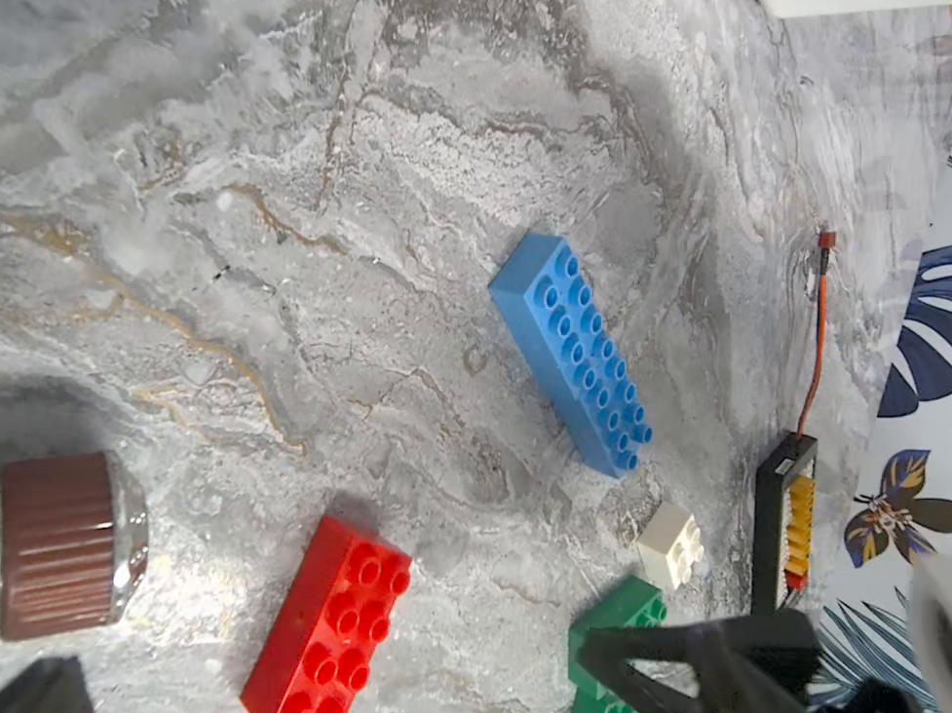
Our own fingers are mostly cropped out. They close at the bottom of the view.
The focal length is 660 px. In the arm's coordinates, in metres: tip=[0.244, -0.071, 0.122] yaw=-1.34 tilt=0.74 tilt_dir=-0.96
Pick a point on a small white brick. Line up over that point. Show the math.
Small white brick: pixel (670, 547)
Spot straight below the gripper: (122, 452)
Offset right in the image ≈ 0.286 m
Offset up in the image ≈ -0.126 m
Image right, in the arm's axes = (cos(yaw), sin(yaw)) = (cos(-1.34), sin(-1.34)) = (0.229, -0.973)
Image up, in the arm's axes = (-sin(yaw), cos(yaw)) = (0.973, 0.229)
Move = offset right * image right + offset up * image up = 0.286 * (0.229, -0.973) + (-0.126) * (0.973, 0.229) = (-0.057, -0.307) m
New position = tip + move = (0.244, -0.071) + (-0.057, -0.307) = (0.187, -0.378) m
Length of the move = sqrt((-0.057)^2 + (-0.307)^2) = 0.312 m
Lined up before the move (within 0.02 m)? 0.312 >= 0.02, so no
